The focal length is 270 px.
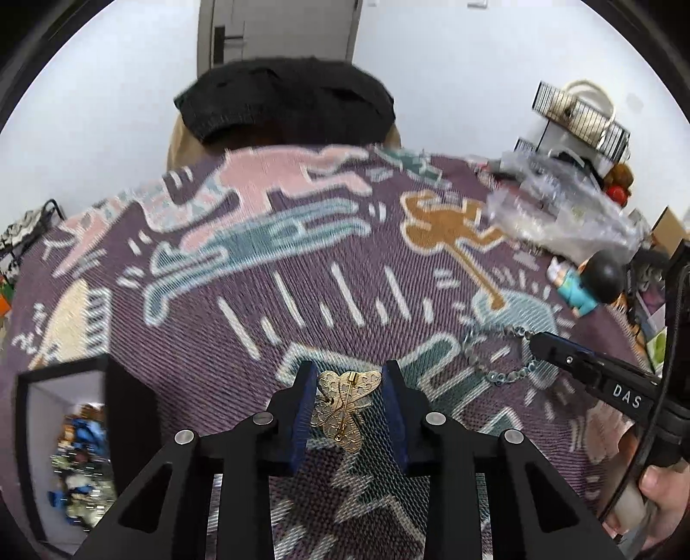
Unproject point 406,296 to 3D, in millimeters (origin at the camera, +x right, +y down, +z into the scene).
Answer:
(48, -2, 212)

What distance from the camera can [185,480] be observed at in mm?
45

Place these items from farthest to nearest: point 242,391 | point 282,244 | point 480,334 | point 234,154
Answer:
point 234,154
point 282,244
point 480,334
point 242,391

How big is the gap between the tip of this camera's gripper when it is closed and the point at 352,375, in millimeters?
32

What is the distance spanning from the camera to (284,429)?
74 millimetres

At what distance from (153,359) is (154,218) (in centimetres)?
18.4

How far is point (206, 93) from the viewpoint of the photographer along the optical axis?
332mm

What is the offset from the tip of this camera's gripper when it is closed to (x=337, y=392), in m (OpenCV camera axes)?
(-0.005, 0.021, 0.022)

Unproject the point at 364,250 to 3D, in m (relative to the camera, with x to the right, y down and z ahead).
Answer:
(0.016, -0.045, 0.240)

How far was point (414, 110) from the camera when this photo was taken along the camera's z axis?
0.936 m

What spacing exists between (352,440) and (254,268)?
151 mm

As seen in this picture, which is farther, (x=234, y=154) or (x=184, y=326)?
(x=234, y=154)

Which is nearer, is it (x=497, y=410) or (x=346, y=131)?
(x=497, y=410)

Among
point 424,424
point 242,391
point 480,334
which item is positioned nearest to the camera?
point 424,424

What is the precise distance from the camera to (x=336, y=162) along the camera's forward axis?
0.333m

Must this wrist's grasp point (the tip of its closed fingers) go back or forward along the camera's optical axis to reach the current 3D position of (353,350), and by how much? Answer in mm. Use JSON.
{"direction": "forward", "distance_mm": 46}

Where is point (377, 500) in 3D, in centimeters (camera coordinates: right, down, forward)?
(1.7, 11.3, 11.7)

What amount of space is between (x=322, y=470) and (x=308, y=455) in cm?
1.2

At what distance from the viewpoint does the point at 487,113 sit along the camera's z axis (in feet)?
2.161

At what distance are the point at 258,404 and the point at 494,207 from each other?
32.7 centimetres

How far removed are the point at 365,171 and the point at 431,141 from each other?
843mm

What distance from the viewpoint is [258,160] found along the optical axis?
29.1 centimetres

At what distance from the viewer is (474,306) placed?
215 mm

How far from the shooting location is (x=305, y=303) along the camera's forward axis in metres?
0.195

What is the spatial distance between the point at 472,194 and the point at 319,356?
345 mm

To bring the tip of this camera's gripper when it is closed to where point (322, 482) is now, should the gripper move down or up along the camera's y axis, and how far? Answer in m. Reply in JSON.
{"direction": "down", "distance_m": 0.066}

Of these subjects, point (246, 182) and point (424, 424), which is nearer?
point (424, 424)
